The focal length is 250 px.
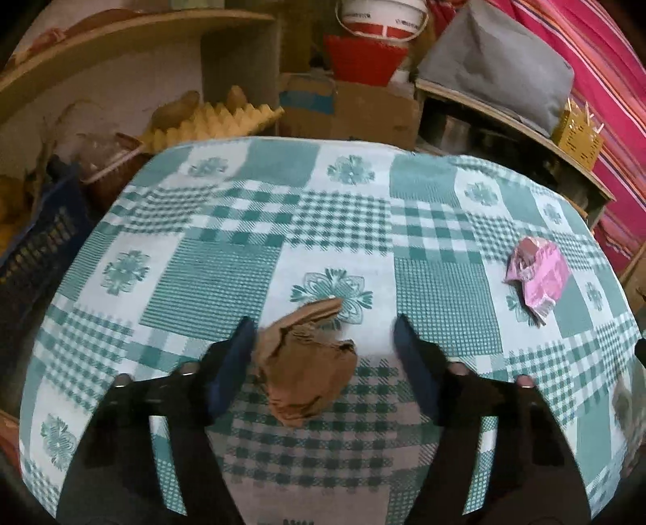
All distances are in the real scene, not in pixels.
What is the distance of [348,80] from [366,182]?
47.5 centimetres

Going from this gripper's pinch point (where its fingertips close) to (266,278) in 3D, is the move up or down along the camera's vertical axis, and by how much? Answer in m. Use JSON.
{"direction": "up", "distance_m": 0.021}

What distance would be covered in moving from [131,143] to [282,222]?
0.36 meters

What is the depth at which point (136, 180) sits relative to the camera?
0.23 metres

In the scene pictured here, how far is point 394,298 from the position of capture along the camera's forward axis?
0.496 ft

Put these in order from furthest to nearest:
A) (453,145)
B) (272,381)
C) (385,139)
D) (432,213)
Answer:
(453,145) → (385,139) → (432,213) → (272,381)

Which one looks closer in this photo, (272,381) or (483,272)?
(272,381)

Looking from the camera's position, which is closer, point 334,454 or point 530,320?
point 334,454

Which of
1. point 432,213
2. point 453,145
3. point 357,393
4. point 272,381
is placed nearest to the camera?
point 272,381

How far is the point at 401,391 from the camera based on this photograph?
112mm

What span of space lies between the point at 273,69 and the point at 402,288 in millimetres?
601

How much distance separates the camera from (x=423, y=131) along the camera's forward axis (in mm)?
681

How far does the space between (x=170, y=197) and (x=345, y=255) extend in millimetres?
177

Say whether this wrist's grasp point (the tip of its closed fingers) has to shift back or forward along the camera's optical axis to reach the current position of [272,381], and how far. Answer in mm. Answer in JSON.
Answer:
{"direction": "back", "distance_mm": 49}

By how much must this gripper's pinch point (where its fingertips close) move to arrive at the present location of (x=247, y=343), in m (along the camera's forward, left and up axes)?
(-0.028, 0.033, -0.003)

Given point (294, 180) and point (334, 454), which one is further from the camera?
point (294, 180)

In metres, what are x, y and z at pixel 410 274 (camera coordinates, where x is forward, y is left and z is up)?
(0.164, -0.060, -0.012)

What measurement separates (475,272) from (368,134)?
472 mm

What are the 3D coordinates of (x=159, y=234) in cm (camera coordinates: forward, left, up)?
(17.3, 13.5, 1.9)

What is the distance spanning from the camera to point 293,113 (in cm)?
56.7

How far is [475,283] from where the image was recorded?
0.16m

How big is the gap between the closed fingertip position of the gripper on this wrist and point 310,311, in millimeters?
32

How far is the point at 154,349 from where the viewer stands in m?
0.11

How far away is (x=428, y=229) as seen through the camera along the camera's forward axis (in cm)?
19.7

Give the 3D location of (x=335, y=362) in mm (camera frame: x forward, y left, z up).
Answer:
(83, -4, -37)

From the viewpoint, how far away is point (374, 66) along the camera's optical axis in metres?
0.48
